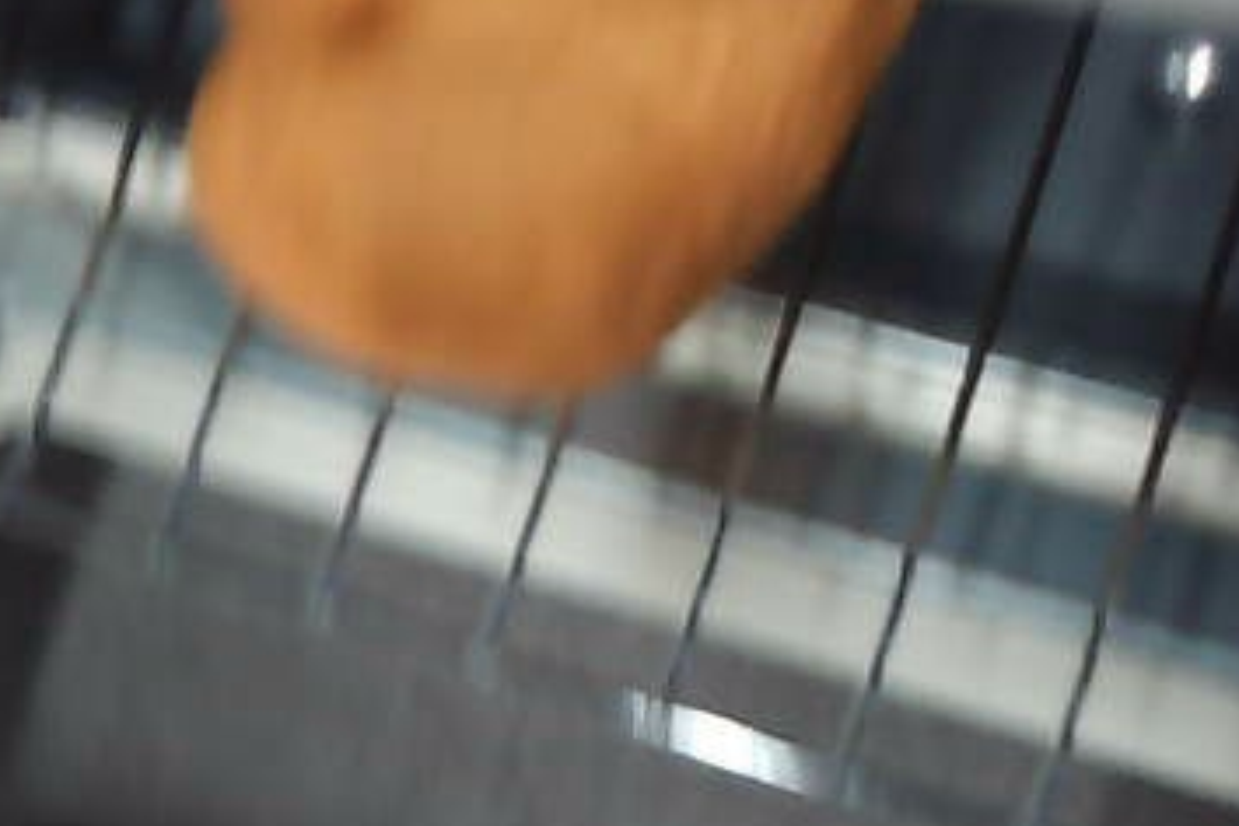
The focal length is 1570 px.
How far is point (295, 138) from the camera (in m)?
0.146
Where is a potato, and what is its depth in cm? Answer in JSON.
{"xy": [519, 110], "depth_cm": 13.9}
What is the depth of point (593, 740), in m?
0.273
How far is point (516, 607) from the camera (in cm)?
27.8
